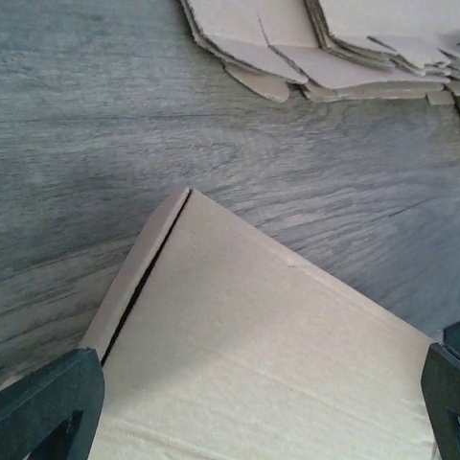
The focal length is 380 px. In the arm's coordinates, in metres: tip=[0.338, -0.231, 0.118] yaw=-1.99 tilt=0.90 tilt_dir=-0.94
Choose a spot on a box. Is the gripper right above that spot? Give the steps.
Box: pixel (239, 354)
Where the gripper would land: (186, 365)
Gap right in the image ≈ 0.023 m
Gap up in the image ≈ 0.003 m
Image right, in the arm's axes = (cos(yaw), sin(yaw)) = (cos(-1.99), sin(-1.99)) = (-0.407, -0.913)
Image up, in the arm's axes = (-sin(yaw), cos(yaw)) = (0.913, -0.407)
Move = gap right · image right + gap up · image up = 0.023 · (-0.407, -0.913) + 0.003 · (0.913, -0.407) = (-0.007, -0.022) m
Goal = tip + move = (0.338, -0.231) + (-0.007, -0.022) = (0.331, -0.253) m
Length of the move = √((-0.007)² + (-0.022)²) = 0.023 m
Lined up (within 0.02 m)? 0.023 ≥ 0.02, so no
